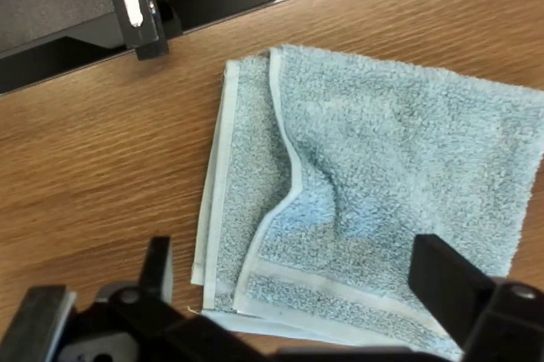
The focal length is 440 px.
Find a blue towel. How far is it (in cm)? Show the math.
Location: (419, 146)
Opposite edges: (206, 178), (521, 229)
Span in pixels = √((521 - 206)² + (229 - 178)²) = 319 px
Physical span ≈ 18.2 cm
Distance from the camera = focal length × physical span / span in pixels = 440 × 18.2 / 319 = 25.1 cm
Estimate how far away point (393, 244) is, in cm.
25.7
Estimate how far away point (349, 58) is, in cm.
24.0
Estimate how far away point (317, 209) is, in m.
0.26
